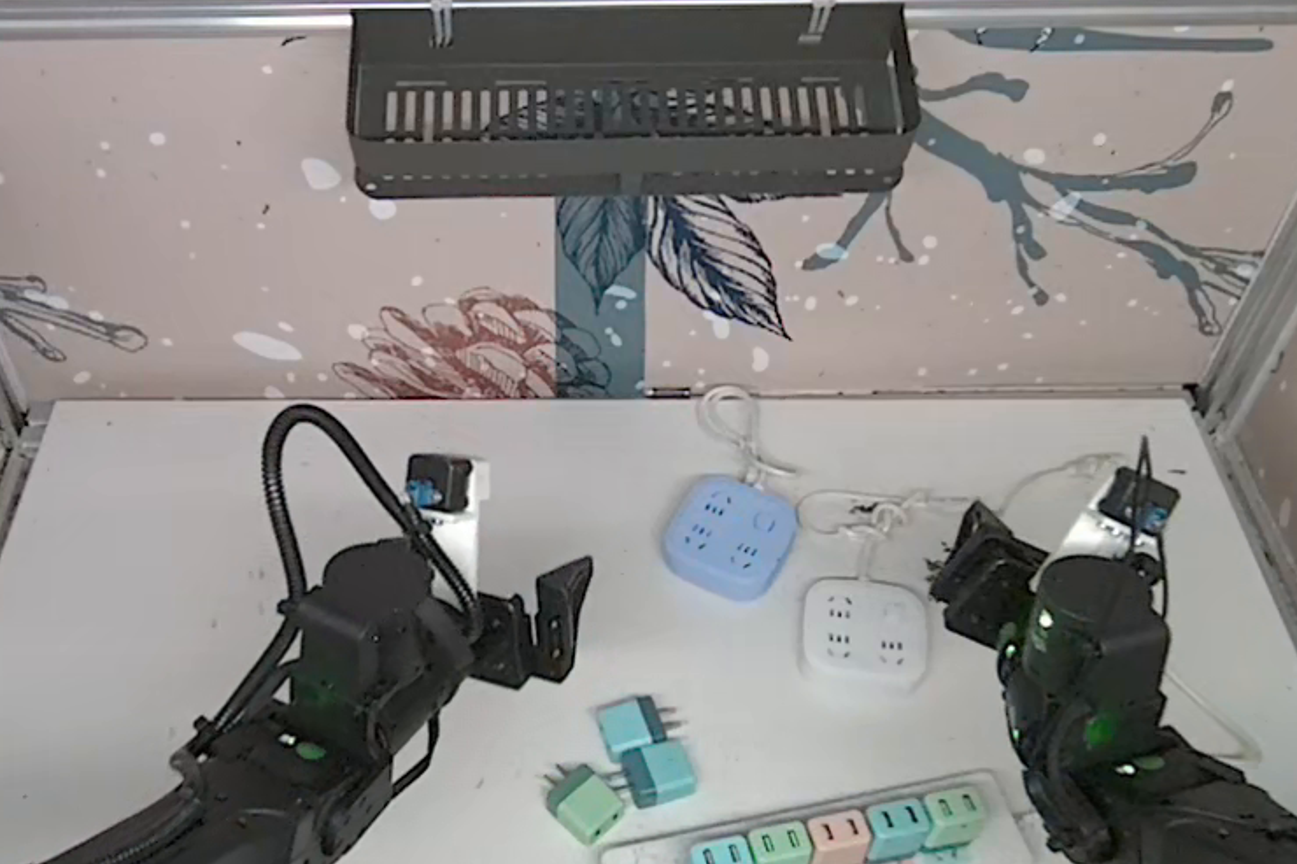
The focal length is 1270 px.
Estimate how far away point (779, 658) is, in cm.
105.2
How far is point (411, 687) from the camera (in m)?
0.68
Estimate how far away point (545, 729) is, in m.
1.01
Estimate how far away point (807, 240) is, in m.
1.15
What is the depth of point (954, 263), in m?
1.17
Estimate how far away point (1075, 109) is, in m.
1.04
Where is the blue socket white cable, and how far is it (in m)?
(751, 461), 1.165 m
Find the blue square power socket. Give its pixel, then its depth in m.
(722, 533), 1.089 m
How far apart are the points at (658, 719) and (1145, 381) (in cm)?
65.1
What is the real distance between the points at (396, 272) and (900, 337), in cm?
48.4
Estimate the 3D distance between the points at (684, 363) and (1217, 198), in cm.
48.3
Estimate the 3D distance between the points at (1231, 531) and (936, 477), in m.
0.26
